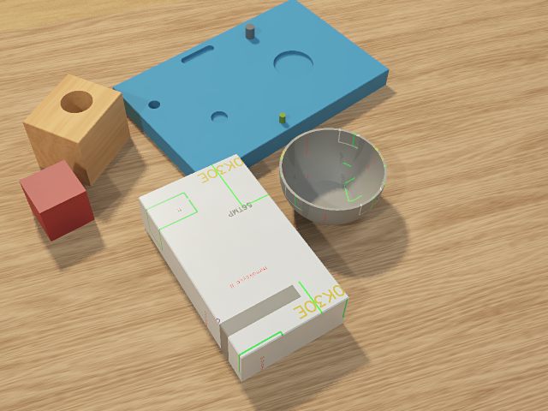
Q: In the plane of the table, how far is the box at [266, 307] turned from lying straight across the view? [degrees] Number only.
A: 58
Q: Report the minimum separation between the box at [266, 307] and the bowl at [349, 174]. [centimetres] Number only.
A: 1.3
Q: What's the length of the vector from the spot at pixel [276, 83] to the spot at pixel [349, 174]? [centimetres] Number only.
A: 11.4
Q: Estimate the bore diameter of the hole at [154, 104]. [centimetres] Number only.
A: 1.0
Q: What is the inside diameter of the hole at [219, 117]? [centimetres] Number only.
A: 1.5
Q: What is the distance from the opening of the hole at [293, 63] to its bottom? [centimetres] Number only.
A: 0.4
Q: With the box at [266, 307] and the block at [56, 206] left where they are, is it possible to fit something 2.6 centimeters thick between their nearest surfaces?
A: Yes.
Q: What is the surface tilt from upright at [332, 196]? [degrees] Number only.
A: 90
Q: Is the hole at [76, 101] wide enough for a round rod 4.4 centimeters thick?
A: No.
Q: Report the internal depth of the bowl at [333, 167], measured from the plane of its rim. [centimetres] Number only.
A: 4.1
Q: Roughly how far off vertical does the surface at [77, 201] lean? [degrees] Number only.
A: 0
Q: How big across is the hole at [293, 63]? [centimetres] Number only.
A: 3.7
